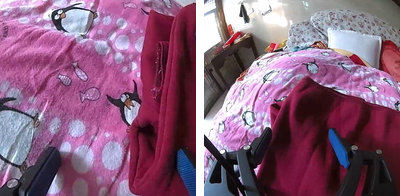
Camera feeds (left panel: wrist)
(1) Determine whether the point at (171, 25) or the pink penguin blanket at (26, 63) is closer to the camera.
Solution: The pink penguin blanket at (26, 63) is in front.
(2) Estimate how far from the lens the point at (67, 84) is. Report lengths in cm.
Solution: 14.3 cm.
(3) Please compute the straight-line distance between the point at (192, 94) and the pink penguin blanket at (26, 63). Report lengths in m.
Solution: 0.147 m or so.
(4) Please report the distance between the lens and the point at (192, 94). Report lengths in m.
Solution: I'd say 0.125 m.
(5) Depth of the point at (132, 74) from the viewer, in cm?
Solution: Its depth is about 17.9 cm.
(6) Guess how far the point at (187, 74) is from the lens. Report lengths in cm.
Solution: Around 13.1 cm.
